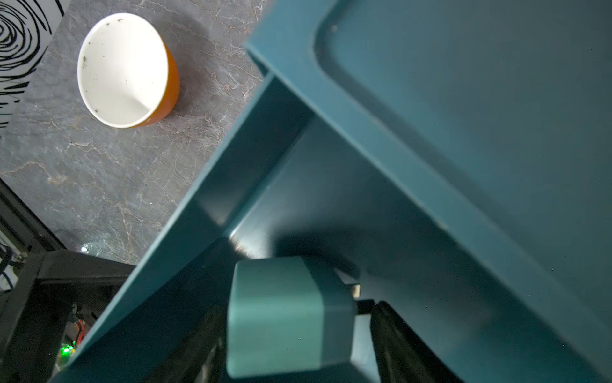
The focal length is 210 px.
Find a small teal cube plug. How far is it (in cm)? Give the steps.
Position in the image: (281, 311)
Edge pixels: (227, 320), (357, 311)
Apparent size = sqrt((357 - 227)^2 + (320 - 311)^2) = 130 px
Real size ≈ 4.3 cm
Depth = focal length * real size / apparent size = 210 * 4.3 / 130 = 6.9 cm
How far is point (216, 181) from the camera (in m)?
0.07
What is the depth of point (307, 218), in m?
0.11
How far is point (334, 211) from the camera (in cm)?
10.9
